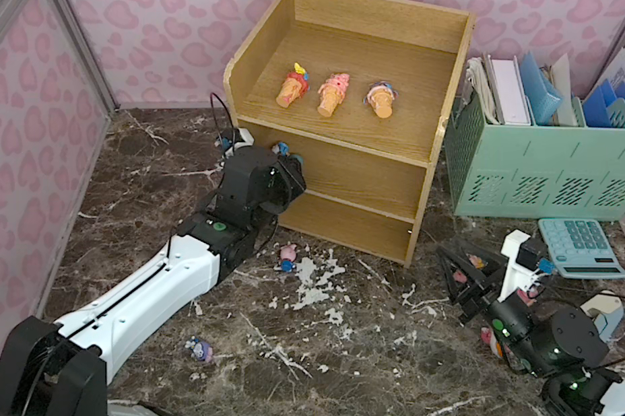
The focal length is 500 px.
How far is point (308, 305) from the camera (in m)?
0.91
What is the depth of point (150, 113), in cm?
123.6
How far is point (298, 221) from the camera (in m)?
1.01
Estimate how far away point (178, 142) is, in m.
1.18
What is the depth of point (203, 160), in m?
1.14
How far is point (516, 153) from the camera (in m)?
0.87
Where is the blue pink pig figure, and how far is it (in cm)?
(288, 252), 95.3 cm
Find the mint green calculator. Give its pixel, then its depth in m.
(582, 248), 0.962 m
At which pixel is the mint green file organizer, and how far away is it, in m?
(497, 169), 0.909 m
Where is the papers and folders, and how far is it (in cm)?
(518, 90), 88.1 cm
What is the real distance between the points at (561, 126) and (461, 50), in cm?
27.2
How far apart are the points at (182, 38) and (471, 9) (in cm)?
63.8
